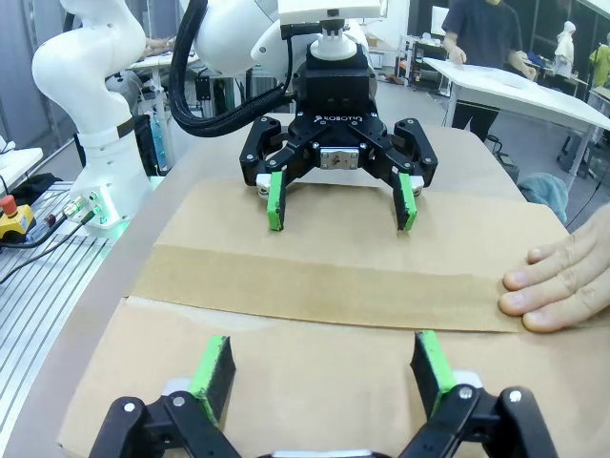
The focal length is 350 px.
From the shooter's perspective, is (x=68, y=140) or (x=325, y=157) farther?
(x=68, y=140)

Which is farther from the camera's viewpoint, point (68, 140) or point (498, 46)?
point (68, 140)

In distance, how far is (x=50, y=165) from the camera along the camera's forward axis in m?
2.319

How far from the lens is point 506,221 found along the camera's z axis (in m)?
0.257

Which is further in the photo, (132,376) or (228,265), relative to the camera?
(228,265)

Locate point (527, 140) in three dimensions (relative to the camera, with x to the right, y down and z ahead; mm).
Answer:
(2430, -1059, 3117)

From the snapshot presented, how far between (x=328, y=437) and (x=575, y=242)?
0.649ft

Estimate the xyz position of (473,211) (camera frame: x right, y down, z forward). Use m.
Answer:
(0.141, -0.022, 0.265)

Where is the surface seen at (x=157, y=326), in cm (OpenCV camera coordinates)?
(-7.2, 4.3, 15.3)

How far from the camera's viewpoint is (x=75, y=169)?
224.7 centimetres

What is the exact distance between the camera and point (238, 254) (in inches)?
8.69

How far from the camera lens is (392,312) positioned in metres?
0.187

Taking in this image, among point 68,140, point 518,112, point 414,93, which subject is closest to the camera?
point 518,112

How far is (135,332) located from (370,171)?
212mm

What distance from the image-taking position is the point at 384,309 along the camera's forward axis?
19.0cm

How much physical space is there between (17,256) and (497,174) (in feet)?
3.178

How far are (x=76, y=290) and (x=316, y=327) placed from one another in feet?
1.649

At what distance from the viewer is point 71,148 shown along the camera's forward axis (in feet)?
8.449

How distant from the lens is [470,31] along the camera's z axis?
145.4cm

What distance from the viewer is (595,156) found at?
8.868ft

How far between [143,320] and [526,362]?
0.191 metres

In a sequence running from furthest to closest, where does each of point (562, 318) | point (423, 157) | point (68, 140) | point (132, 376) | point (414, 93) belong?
point (414, 93) → point (68, 140) → point (423, 157) → point (562, 318) → point (132, 376)

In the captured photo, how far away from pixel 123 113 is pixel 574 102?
209.6cm
